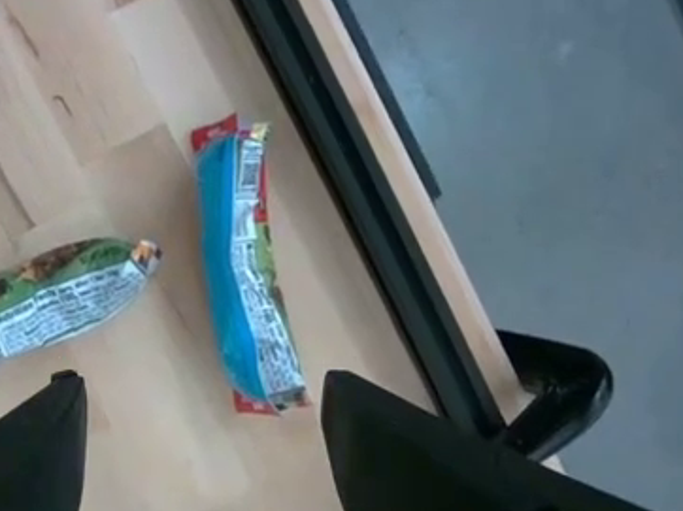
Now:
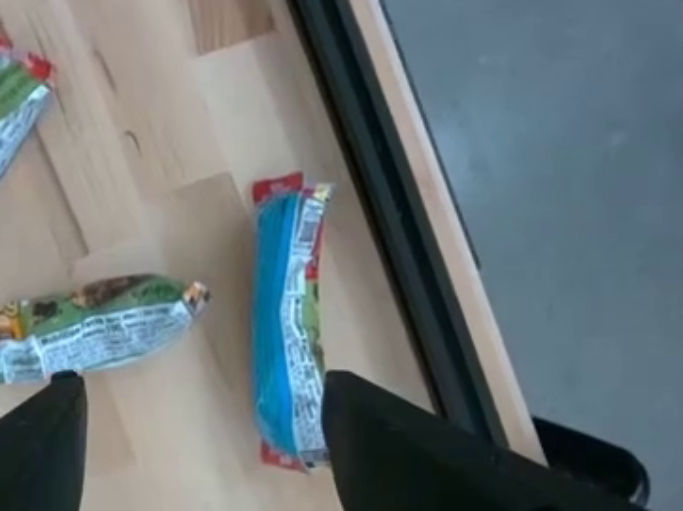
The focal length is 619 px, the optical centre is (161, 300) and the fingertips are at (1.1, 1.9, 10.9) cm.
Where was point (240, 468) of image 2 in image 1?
[215, 420]
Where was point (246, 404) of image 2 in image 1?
[211, 355]
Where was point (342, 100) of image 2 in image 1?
[270, 39]
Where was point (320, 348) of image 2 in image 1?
[278, 290]
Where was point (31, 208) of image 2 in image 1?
out of view
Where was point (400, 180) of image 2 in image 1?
[337, 109]
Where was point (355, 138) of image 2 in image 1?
[288, 75]
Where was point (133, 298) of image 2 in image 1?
[82, 265]
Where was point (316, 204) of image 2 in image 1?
[254, 145]
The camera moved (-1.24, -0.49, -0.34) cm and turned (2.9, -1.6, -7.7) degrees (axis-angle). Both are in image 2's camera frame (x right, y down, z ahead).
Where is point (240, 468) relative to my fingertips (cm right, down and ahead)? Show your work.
Same point in image 1: (215, 420)
Lens distortion: small
Corrected for the turn = (215, 420) rotated by (-2.9, 1.6, 7.7) degrees = (214, 461)
Parallax in x = 214 - 240 = -26 px
Pixels from centre = 214 - 161 = 53 px
Depth = (focal length * move right - pixels from centre * move ahead) / parallax = (619 * (-1.24) - 53 * (-0.34)) / (-26) = (-767.56 - (-18.02)) / (-26) = -749.54 / (-26) = 28.8 cm
Right of the camera = (x - centre x) * depth / focal length = (240 - 161) * 28.8 / 619 = 3.7 cm
Down from the camera = (y - centre y) * depth / focal length = (468 - 300) * 28.8 / 619 = 7.8 cm
From the fingertips = (right, down, depth) - fingertips = (3.7, 7.8, 28.8) - (1.1, 1.9, 10.9) = (2.6, 5.9, 17.9) cm
Between the fingers? no
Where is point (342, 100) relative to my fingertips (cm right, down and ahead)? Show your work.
Same point in image 1: (270, 39)
Lens distortion: small
Corrected for the turn = (270, 39) rotated by (-2.9, 1.6, 7.7) degrees = (317, 91)
Parallax in x = 317 - 342 = -25 px
Pixels from centre = 317 - 161 = 156 px
Depth = (focal length * move right - pixels from centre * move ahead) / parallax = (619 * (-1.24) - 156 * (-0.34)) / (-25) = (-767.56 - (-53.04)) / (-25) = -714.52 / (-25) = 28.6 cm
Right of the camera = (x - centre x) * depth / focal length = (342 - 161) * 28.6 / 619 = 8.4 cm
Down from the camera = (y - centre y) * depth / focal length = (100 - 300) * 28.6 / 619 = -9.2 cm
From the fingertips = (right, down, depth) - fingertips = (8.4, -9.2, 28.6) - (1.1, 1.9, 10.9) = (7.3, -11.1, 17.7) cm
Between the fingers? no
